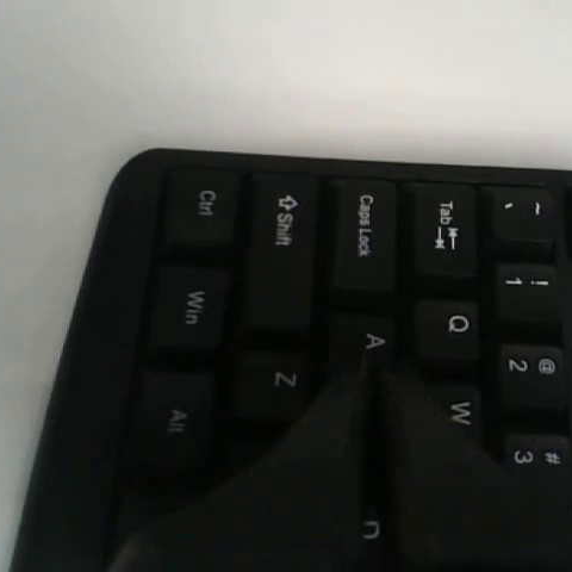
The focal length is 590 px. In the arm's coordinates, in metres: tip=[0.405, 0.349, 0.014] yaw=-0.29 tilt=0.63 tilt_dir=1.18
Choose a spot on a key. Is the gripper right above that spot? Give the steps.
Key: at (370, 339)
Spot straight below the gripper: (364, 426)
Offset right in the picture ≈ 0.000 m
Offset up in the picture ≈ 0.019 m
Picture right, in the arm's axes = (cos(yaw), sin(yaw)) = (cos(-0.29), sin(-0.29)) = (0.958, -0.286)
Picture up, in the arm's axes = (-sin(yaw), cos(yaw)) = (0.286, 0.958)
Move = offset right * picture right + offset up * picture up = 0.000 * (0.958, -0.286) + 0.019 * (0.286, 0.958) = (0.005, 0.018) m
New position = tip + move = (0.405, 0.349) + (0.005, 0.018) = (0.410, 0.367) m
Length of the move = sqrt(0.005^2 + 0.018^2) = 0.019 m
Lined up (within 0.02 m)? 0.019 < 0.02, so yes
